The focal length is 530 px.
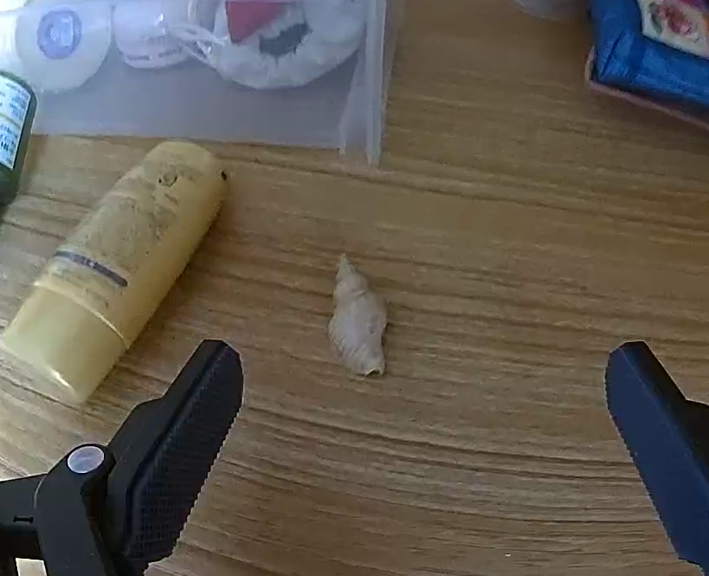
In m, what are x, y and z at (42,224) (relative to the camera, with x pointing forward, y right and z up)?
(0.205, -0.138, 0.022)

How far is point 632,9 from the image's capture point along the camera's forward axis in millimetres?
204

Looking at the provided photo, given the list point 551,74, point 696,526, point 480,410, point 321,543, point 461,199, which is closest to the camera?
point 696,526

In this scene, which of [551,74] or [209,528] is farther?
[551,74]

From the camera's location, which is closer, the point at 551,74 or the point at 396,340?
the point at 396,340

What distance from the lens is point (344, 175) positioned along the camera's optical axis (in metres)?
0.220

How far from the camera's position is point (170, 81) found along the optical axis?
0.208 meters

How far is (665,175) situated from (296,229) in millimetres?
172

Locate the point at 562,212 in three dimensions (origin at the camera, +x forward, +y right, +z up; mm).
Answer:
(204, 84, 29)

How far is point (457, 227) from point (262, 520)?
12.7 centimetres

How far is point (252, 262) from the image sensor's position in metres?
0.191

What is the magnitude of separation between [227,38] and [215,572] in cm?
18.1

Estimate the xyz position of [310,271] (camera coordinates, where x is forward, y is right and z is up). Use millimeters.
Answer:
(189, -16, 6)

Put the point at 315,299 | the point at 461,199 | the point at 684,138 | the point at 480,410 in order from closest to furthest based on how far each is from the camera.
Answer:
the point at 480,410 < the point at 315,299 < the point at 461,199 < the point at 684,138

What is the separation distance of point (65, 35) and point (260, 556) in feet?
0.696

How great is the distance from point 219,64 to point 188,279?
86 mm

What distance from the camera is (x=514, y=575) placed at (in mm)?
123

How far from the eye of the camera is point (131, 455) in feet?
0.254

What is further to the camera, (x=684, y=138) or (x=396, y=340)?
(x=684, y=138)

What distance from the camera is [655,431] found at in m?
0.082

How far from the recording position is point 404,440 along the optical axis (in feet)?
0.490

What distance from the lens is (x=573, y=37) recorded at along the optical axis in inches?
11.93

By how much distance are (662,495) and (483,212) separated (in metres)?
0.145
